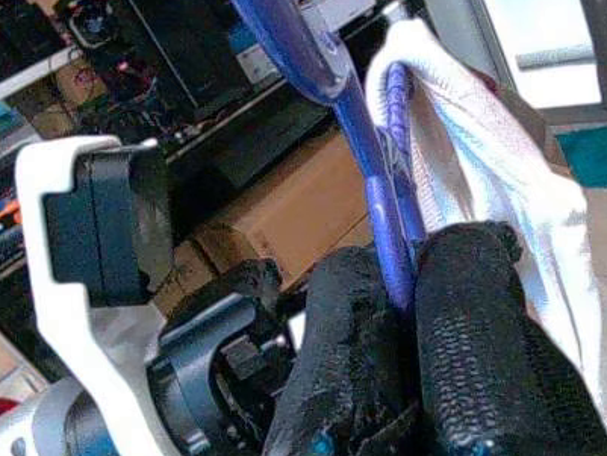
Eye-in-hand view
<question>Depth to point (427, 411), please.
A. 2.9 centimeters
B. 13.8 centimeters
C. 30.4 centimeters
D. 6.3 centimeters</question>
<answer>D.</answer>
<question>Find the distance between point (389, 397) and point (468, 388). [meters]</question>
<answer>0.008 meters</answer>
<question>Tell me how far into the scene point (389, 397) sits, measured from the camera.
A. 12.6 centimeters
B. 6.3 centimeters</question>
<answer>B.</answer>
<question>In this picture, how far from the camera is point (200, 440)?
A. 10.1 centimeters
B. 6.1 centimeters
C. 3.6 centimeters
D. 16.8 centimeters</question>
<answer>D.</answer>
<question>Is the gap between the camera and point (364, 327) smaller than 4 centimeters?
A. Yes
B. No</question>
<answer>B.</answer>
